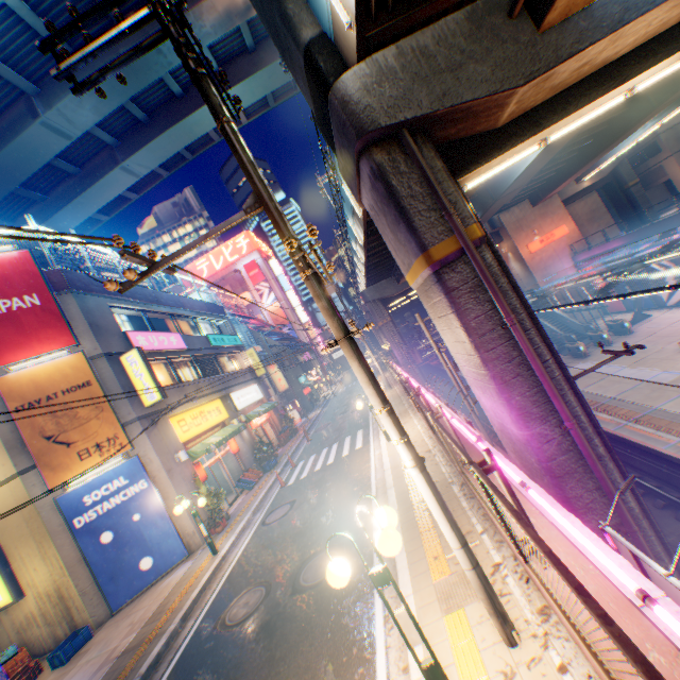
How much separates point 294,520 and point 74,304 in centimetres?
1235

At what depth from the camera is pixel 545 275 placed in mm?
37250

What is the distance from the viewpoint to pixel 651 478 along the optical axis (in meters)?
15.0

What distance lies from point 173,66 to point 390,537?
2586 cm

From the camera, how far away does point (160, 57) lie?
61.4 ft

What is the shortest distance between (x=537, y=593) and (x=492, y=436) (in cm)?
2422

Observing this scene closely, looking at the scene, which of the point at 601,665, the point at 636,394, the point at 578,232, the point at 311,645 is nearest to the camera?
the point at 601,665

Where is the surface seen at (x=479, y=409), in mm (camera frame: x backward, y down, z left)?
(-33281, 6812, -13677)

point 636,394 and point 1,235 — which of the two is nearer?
point 1,235

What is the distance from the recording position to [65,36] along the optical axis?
4.39 m

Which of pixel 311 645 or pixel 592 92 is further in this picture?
pixel 592 92

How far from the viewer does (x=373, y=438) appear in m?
16.1

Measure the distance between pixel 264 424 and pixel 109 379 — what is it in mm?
15410

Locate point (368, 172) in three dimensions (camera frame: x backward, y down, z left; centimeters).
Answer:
(-820, -403, -68)

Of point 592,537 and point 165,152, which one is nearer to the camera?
point 592,537

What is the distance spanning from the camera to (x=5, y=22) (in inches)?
617

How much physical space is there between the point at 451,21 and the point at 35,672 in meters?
20.2

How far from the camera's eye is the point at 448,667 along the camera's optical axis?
4.15 m

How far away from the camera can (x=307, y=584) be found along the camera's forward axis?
7.71m

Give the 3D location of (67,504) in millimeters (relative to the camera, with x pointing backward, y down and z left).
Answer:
(-11680, 5639, 9362)

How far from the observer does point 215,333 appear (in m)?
27.2

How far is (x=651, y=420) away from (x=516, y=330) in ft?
49.2

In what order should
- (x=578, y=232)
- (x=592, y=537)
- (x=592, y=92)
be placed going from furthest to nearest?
(x=578, y=232) > (x=592, y=92) > (x=592, y=537)
